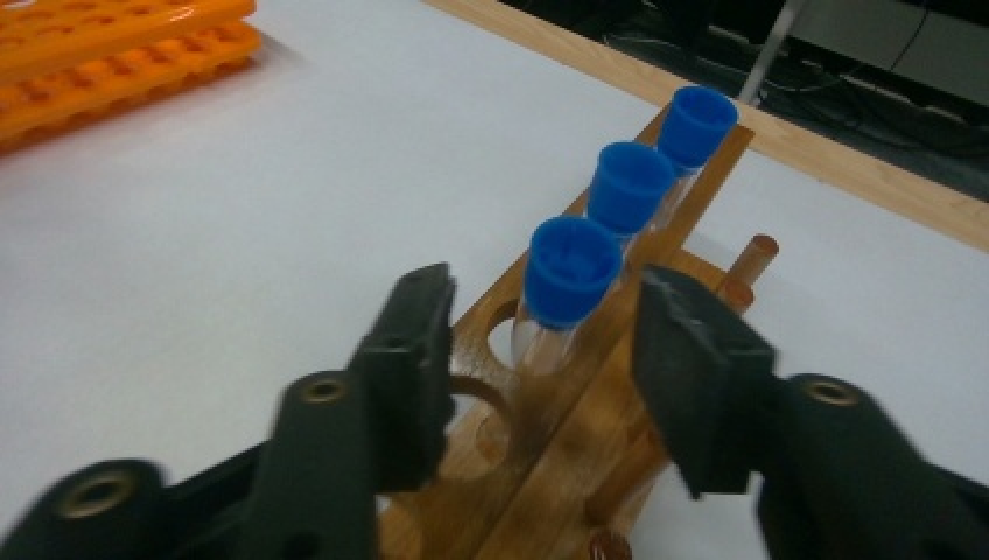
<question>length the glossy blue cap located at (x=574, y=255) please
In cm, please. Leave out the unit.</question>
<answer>1.7</answer>
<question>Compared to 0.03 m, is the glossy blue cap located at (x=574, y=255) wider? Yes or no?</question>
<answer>No.</answer>
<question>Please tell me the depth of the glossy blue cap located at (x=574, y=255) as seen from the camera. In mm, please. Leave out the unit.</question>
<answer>78</answer>
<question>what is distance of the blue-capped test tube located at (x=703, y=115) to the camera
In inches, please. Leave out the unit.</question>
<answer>5.0</answer>
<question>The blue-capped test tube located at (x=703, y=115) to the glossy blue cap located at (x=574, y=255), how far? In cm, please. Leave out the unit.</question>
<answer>7.2</answer>
